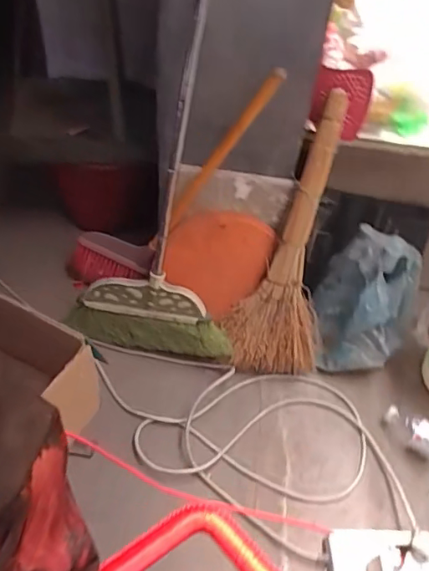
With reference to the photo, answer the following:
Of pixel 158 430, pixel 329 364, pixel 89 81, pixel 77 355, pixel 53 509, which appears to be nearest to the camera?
pixel 53 509

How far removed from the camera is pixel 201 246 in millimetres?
1009

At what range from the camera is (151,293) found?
998 mm

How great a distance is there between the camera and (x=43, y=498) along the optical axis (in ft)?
1.06

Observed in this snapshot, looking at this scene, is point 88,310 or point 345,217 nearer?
point 88,310

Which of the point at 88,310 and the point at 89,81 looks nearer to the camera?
the point at 88,310

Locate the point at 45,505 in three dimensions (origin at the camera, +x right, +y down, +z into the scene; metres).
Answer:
(-0.104, 0.135, 0.322)

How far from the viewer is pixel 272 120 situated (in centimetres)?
92.5

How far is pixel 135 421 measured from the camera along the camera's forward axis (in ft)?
3.15

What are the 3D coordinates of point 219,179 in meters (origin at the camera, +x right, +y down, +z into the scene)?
(0.010, -0.209, 0.997)

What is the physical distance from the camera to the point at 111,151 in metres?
1.07

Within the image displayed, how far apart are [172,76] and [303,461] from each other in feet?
2.37

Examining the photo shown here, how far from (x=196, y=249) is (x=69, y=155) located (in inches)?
14.50

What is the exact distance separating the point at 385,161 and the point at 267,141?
24.0 centimetres

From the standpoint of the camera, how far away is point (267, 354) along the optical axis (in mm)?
1023

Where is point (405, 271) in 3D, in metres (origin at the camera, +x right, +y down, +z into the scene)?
(0.388, -0.030, 1.046)

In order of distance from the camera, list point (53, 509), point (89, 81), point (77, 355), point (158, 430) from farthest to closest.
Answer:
1. point (89, 81)
2. point (158, 430)
3. point (77, 355)
4. point (53, 509)

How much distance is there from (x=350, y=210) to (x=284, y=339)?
1.756 feet

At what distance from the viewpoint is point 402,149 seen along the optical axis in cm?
98.8

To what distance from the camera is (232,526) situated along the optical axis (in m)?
0.42

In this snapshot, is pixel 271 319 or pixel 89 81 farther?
pixel 89 81

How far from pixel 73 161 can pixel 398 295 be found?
742 mm

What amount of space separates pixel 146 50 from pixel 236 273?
52.7cm
